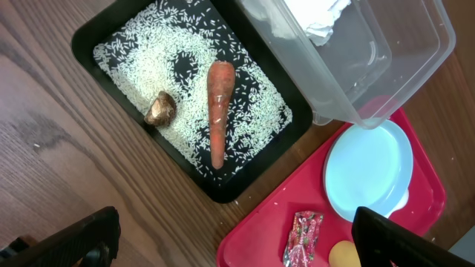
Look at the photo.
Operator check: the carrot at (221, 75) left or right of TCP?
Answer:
I'd say left.
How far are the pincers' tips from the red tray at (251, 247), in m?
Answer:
About 0.324 metres.
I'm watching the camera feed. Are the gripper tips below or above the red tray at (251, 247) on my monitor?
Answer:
In the frame, the gripper tips are above the red tray at (251, 247).
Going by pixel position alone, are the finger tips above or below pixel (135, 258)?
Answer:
In the picture, the finger tips are above pixel (135, 258).
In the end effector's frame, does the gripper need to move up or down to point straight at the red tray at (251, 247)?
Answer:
You'd move down.
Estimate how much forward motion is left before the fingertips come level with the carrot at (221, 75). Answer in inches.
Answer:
Looks like 9.2 inches.
